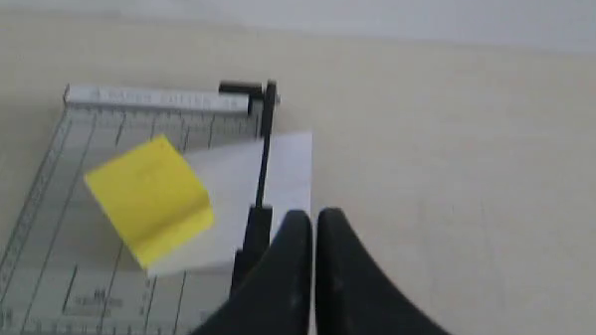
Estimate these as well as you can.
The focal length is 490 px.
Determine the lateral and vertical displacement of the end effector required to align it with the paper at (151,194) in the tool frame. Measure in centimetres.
Go 10.9 cm to the left and 9.5 cm down.
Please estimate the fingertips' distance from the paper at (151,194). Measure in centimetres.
Distance is 24.0 cm.
